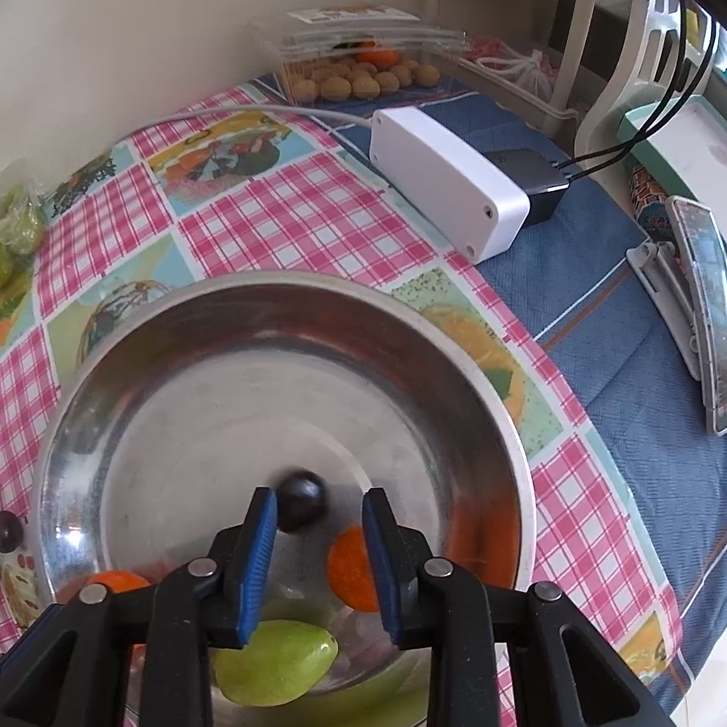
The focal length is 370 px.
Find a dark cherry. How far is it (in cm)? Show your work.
Location: (303, 501)
Edge pixels: (300, 469), (304, 529)
Span in pixels = √((304 − 300)² + (529 − 469)²) = 60 px
True span ≈ 2.7 cm
Depth = focal length × true span / span in pixels = 370 × 2.7 / 60 = 16.7 cm
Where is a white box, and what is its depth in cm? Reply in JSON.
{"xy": [450, 184], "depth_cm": 16.9}
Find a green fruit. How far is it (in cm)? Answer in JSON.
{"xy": [276, 663], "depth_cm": 11.6}
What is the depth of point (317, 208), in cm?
21.3
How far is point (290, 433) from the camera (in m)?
0.18
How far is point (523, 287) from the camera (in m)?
0.19
